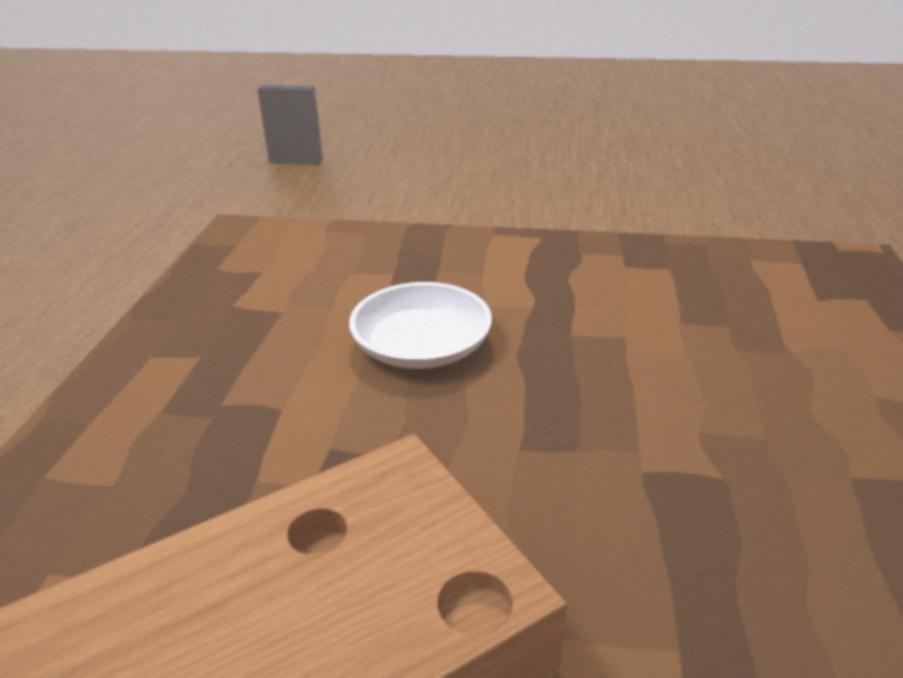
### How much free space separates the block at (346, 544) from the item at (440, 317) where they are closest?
~10.5 centimetres.

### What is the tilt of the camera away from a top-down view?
~56 deg.

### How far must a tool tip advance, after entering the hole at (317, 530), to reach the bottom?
~1.4 centimetres.

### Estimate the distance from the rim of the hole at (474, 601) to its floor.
~0.9 centimetres.

